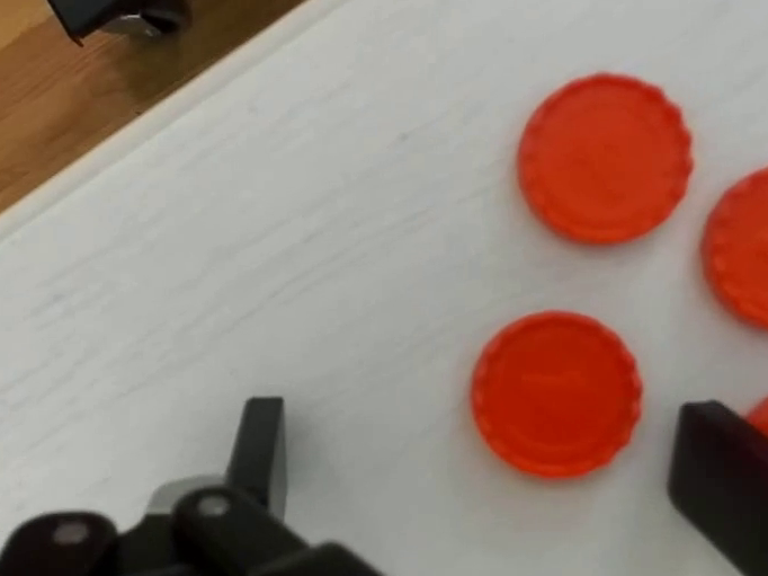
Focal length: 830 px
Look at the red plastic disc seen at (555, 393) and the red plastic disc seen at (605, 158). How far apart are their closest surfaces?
Around 1.4 cm
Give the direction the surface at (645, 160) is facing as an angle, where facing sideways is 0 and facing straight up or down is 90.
Around 88°
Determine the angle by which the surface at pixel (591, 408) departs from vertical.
Around 89°
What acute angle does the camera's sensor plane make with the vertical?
Around 89°
